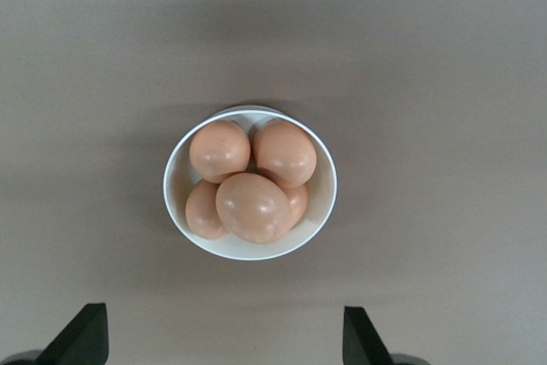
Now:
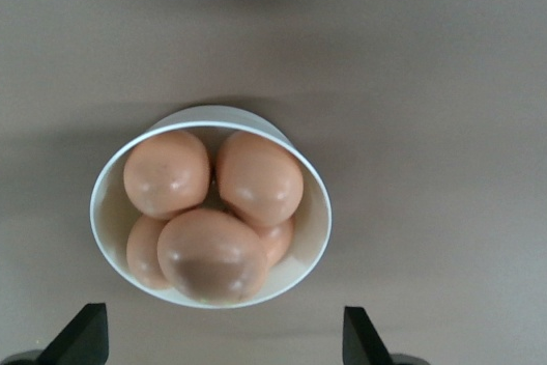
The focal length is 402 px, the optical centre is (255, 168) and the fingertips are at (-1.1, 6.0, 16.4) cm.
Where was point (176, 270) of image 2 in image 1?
[230, 213]
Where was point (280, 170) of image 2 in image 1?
[300, 146]
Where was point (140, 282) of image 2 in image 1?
[196, 234]
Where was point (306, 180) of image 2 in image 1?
[318, 157]
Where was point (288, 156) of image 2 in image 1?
[306, 136]
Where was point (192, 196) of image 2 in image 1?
[238, 164]
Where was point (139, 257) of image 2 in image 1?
[196, 214]
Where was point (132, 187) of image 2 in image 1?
[197, 158]
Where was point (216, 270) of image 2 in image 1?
[257, 214]
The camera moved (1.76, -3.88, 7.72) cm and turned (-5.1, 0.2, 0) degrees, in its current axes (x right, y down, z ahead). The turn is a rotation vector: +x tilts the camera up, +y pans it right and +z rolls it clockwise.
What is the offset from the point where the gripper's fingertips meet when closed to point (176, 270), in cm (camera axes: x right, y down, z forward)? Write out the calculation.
Match in image 1: (230, 213)
Lens distortion: small
With the camera's turn undone = (230, 213) rotated by (5.1, -0.2, 0) degrees = (229, 177)
Shift in y = 177 - 270 = -93 px
Pixels from centre = 177 - 168 = 9 px
Depth = (focal length × move down - pixels from centre × move ahead) / shift = (402 × (-3.88) - 9 × 7.72) / (-93) = (-1559.76 - 69.48) / (-93) = -1629.24 / (-93) = 17.5 cm
Right of the camera = (x - centre x) × depth / focal length = (176 - 255) × 17.5 / 402 = -3.4 cm
Down from the camera = (y - centre y) × depth / focal length = (270 - 168) × 17.5 / 402 = 4.4 cm
Offset = (right, down, depth) - fingertips = (-3.4, 4.4, 17.5) - (-1.1, 6.0, 16.4) = (-2.3, -1.6, 1.1) cm
Would the fingertips close on that exact spot? maybe
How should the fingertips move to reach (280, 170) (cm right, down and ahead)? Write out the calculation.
Match in image 1: (300, 146)
Lens distortion: small
With the camera's turn undone = (300, 146) rotated by (5.1, -0.2, 0) degrees = (299, 110)
Shift in y = 110 - 170 = -60 px
Pixels from centre = 110 - 168 = -58 px
Depth = (focal length × move down - pixels from centre × move ahead) / shift = (402 × (-3.88) - (-58) × 7.72) / (-60) = (-1559.76 - (-447.76)) / (-60) = -1112 / (-60) = 18.5 cm
Right of the camera = (x - centre x) × depth / focal length = (280 - 255) × 18.5 / 402 = 1.2 cm
Down from the camera = (y - centre y) × depth / focal length = (170 - 168) × 18.5 / 402 = 0.1 cm
Offset = (right, down, depth) - fingertips = (1.2, 0.1, 18.5) - (-1.1, 6.0, 16.4) = (2.3, -5.9, 2.1) cm
Would the fingertips close on that exact spot? no
